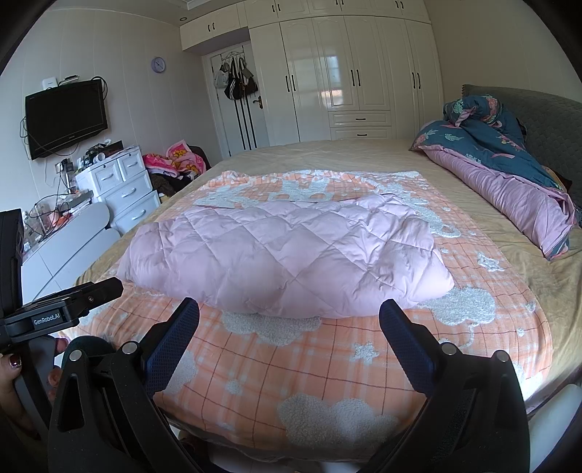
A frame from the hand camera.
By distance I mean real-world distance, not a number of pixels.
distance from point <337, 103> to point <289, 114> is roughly 2.0 ft
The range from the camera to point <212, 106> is 10.0 ft.
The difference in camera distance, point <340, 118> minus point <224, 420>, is 7.4 ft.
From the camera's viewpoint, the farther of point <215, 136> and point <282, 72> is point <215, 136>.
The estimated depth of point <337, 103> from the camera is 7.7 ft.
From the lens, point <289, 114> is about 8.3 ft away.
